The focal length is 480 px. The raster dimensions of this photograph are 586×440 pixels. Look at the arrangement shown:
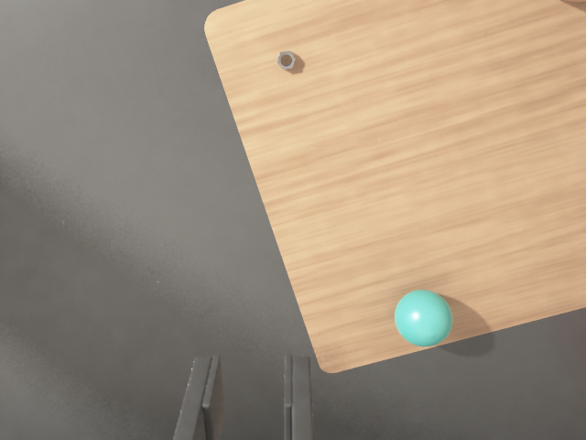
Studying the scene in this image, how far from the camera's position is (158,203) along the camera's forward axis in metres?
0.318

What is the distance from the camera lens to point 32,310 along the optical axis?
346 millimetres

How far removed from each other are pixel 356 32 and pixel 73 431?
1.234ft

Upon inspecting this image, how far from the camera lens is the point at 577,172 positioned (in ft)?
1.057

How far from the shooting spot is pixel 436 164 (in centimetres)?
31.5

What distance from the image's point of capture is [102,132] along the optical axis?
0.974ft

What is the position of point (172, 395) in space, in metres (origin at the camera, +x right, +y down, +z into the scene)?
(-0.097, 0.141, 0.384)

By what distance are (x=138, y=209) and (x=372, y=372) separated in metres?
0.221

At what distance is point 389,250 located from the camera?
0.339 metres

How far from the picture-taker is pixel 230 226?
1.072ft

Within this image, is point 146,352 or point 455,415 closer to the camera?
point 146,352

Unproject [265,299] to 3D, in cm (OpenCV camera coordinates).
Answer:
(-2.1, 5.8, 35.1)

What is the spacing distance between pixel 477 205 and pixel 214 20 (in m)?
0.209

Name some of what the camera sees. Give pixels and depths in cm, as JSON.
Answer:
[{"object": "nut", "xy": [286, 66], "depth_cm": 28.1}, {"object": "ball", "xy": [423, 318], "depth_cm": 32.1}]

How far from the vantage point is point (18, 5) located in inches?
10.49

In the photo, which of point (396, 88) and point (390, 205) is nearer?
point (396, 88)

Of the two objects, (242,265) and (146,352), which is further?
(146,352)

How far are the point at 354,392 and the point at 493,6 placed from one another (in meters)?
0.296
